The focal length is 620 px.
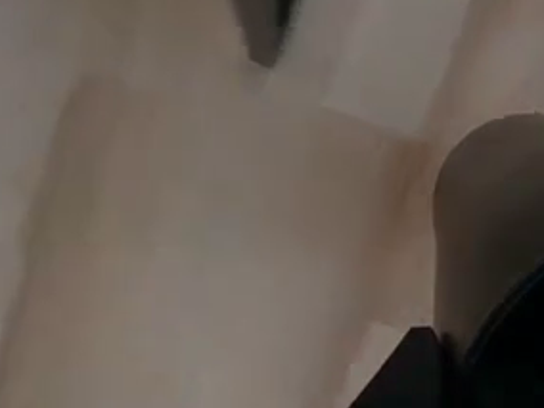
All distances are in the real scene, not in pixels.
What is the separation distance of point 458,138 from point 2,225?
0.603ft

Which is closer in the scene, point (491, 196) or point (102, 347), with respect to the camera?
point (491, 196)

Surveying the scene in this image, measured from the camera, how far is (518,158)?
0.468 feet

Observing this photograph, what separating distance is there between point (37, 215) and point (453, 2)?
0.608 ft

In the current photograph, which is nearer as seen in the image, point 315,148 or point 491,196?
point 491,196

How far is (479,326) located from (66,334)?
0.700ft

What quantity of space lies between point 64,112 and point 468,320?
0.667ft

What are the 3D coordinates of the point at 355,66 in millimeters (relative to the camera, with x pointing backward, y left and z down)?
(-255, -35, -56)

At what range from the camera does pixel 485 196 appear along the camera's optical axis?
132 millimetres

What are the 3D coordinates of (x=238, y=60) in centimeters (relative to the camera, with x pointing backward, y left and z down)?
(-25.4, 1.2, -5.6)

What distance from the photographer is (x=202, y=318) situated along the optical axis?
0.26 meters

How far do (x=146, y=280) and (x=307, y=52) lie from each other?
11.2 cm

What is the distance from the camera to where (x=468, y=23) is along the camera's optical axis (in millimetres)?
254

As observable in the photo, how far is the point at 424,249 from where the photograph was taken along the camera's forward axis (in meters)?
0.26

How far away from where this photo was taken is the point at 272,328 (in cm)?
26.4

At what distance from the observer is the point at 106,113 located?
25.5cm

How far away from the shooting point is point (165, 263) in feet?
0.85

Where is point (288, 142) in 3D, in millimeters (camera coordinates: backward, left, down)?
(-257, -8, -25)

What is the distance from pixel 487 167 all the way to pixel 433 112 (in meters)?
0.11

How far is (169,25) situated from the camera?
252 millimetres
